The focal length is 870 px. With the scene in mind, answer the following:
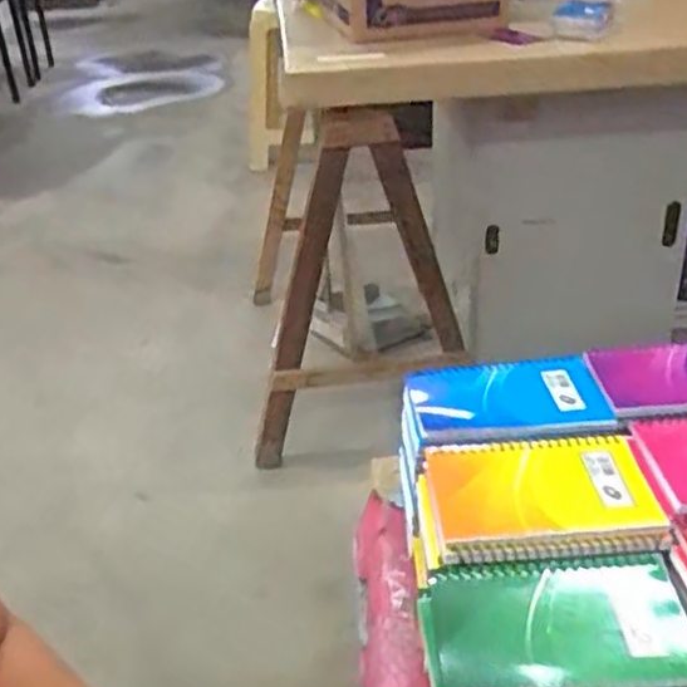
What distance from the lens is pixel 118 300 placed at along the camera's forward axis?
2.431 metres

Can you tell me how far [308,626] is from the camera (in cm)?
152.5

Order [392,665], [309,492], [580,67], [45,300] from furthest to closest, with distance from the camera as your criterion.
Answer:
[45,300] → [309,492] → [580,67] → [392,665]

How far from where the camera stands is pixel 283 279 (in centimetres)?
222.2

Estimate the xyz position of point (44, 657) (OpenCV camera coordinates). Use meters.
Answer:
(-0.137, 0.144, 0.404)

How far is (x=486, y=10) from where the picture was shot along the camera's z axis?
1.502m

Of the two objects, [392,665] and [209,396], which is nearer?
[392,665]

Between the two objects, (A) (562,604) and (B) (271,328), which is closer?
(A) (562,604)

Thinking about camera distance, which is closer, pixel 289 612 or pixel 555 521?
pixel 555 521

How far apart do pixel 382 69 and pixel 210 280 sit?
1085 millimetres

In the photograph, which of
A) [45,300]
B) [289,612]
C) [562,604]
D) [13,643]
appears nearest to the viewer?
[13,643]

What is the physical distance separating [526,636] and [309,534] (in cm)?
131.3

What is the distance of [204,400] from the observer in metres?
2.132

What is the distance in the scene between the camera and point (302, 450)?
1.983 meters

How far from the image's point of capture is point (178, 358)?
88.83 inches

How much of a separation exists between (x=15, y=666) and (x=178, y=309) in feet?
6.796

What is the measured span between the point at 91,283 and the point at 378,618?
2065 millimetres

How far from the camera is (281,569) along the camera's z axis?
5.554ft

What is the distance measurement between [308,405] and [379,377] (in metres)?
0.246

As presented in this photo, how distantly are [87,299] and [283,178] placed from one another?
0.665m

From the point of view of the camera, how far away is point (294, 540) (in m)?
1.742

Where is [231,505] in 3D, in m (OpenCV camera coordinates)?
(-0.241, 0.350, 1.883)

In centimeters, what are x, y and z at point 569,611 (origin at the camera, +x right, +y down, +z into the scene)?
(12.3, 14.5, 46.7)
